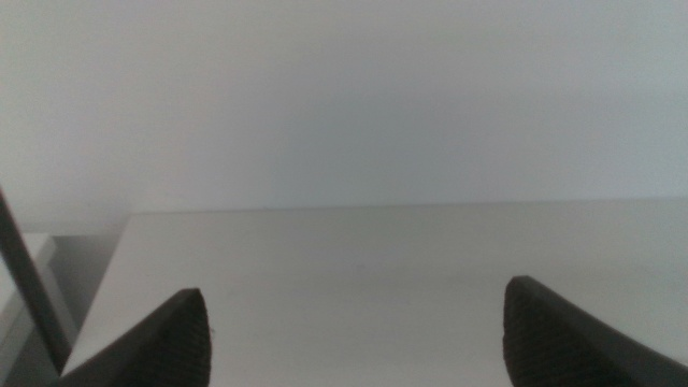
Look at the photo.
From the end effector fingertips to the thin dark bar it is 0.443 m.
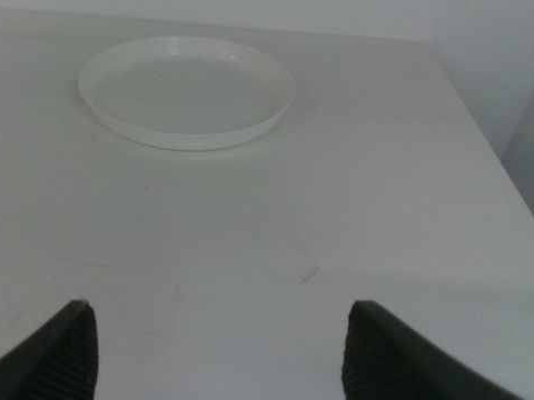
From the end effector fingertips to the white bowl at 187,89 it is 0.370 m.
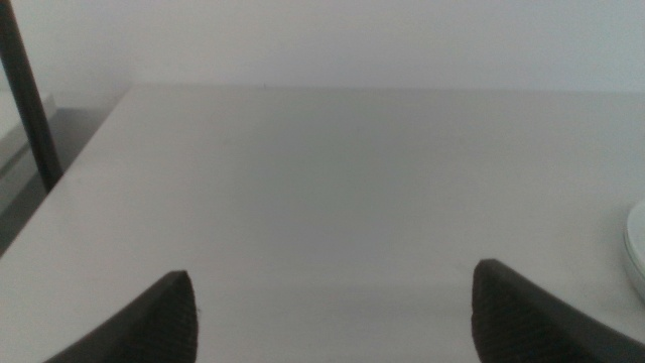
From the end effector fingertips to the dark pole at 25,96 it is 0.409 m.
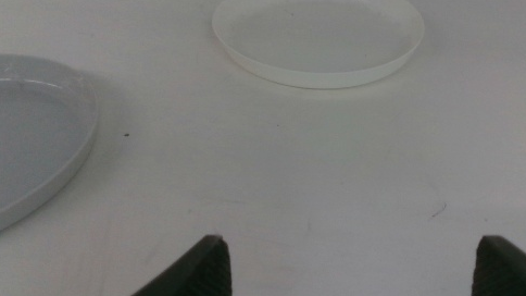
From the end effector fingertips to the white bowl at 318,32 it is 0.363 m.
